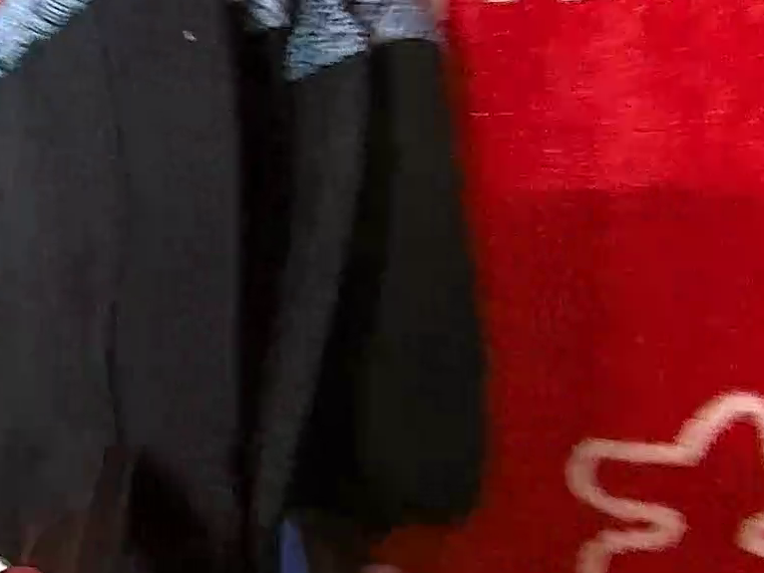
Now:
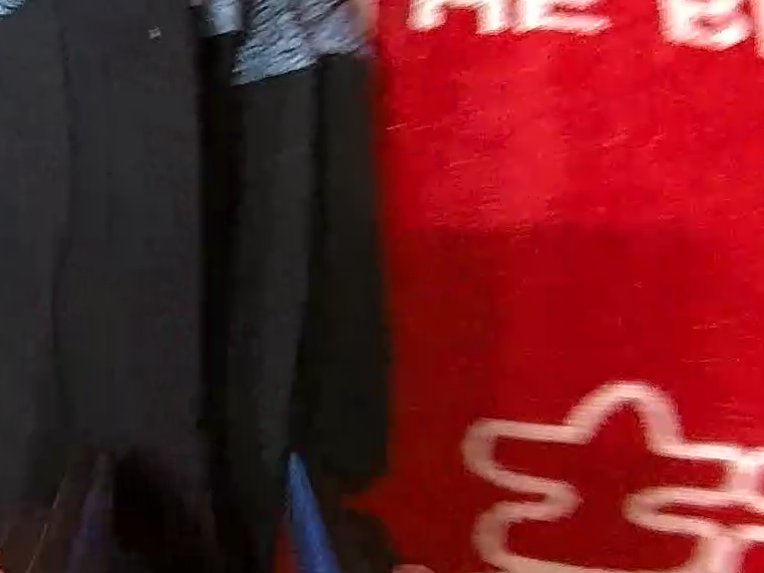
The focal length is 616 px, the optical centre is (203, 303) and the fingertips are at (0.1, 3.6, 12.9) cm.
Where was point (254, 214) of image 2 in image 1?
[302, 213]
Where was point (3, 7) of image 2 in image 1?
[50, 24]
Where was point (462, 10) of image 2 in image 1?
out of view
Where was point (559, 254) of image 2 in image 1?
[659, 244]
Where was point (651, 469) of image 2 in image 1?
out of view
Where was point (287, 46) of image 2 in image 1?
[331, 32]
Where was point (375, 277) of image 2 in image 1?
[461, 285]
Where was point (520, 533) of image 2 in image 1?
[623, 564]
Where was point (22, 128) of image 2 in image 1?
[71, 145]
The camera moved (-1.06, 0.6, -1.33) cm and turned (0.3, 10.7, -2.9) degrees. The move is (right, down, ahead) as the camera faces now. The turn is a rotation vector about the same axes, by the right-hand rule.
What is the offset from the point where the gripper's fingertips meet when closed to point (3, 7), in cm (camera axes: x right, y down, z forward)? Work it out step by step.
Same point in image 1: (50, 24)
Lens distortion: too large to triangulate
Depth by eye ≈ 17.4 cm
Right of the camera ≈ -6.4 cm
Down from the camera ≈ -9.5 cm
Offset = (right, down, depth) − fingertips = (-6.4, -9.5, 17.4) − (0.1, 3.6, 12.9) = (-6.5, -13.1, 4.5) cm
Between the fingers? no
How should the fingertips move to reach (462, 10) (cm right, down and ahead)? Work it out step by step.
Same point in image 1: out of view, so can't triangulate
Depth by eye ≈ 17.0 cm
Right of the camera ≈ 8.4 cm
Down from the camera ≈ -9.5 cm
Offset = (right, down, depth) − fingertips = (8.4, -9.5, 17.0) − (0.1, 3.6, 12.9) = (8.3, -13.1, 4.1) cm
Between the fingers? no
